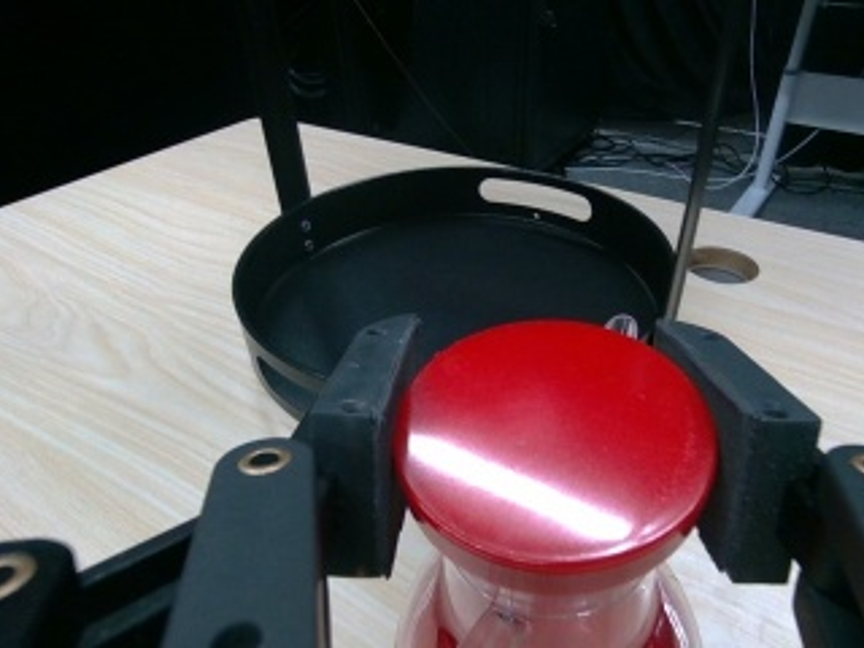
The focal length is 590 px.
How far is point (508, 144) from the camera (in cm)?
180.1
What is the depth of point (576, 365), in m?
0.084
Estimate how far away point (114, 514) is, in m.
0.248
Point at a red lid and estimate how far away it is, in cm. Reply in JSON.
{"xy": [557, 452], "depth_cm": 7.2}
